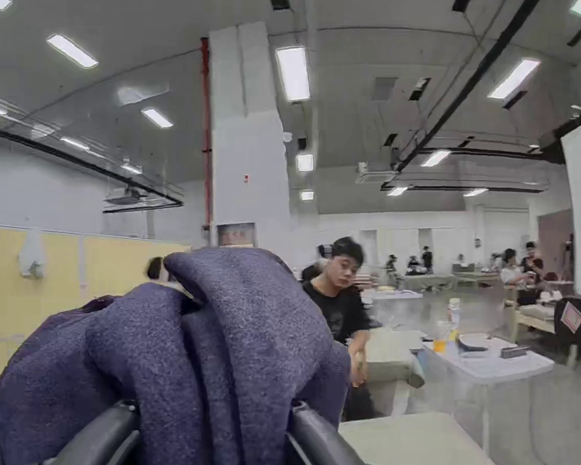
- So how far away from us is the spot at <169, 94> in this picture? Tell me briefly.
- Close to 6.22 meters.
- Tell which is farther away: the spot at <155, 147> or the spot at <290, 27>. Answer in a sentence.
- I think the spot at <155, 147>.
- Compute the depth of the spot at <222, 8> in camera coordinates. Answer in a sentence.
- The spot at <222, 8> sits about 4.08 meters away.
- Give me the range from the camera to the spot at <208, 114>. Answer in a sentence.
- That's 4.64 meters.
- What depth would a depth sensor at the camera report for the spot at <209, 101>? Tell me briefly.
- Looks like 4.63 meters.
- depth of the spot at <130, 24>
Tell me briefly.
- 3.91 meters or so.
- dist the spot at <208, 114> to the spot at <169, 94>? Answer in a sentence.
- That's roughly 2.50 meters.
